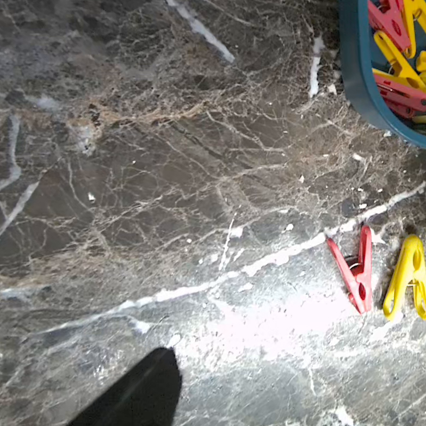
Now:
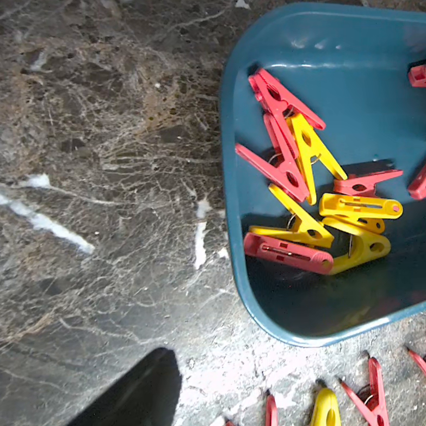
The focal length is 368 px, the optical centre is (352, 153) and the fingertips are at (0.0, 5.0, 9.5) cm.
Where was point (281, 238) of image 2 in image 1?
[385, 77]
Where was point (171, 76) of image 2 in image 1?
out of view
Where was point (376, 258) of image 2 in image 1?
out of view
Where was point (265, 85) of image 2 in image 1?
out of view
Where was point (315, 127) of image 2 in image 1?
out of view
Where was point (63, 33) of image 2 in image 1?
out of view
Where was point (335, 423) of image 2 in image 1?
[420, 263]
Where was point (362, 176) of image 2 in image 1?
out of view
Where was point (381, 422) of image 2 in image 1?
out of view
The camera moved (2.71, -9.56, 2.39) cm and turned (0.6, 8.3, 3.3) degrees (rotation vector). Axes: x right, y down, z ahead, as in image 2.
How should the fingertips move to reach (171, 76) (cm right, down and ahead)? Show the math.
In image 1: out of view, so can't triangulate
Depth by eye ≈ 21.3 cm
Right of the camera ≈ -10.5 cm
Down from the camera ≈ -4.2 cm
Offset = (right, down, depth) - fingertips = (-10.5, -4.2, 21.3) - (0.0, 5.0, 9.5) = (-10.5, -9.2, 11.8) cm
Between the fingers? no
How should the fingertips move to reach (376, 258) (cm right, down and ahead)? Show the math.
In image 1: out of view, so can't triangulate
Depth by eye ≈ 26.9 cm
Right of the camera ≈ 1.7 cm
Down from the camera ≈ 7.2 cm
Offset = (right, down, depth) - fingertips = (1.7, 7.2, 26.9) - (0.0, 5.0, 9.5) = (1.7, 2.2, 17.4) cm
Between the fingers? no
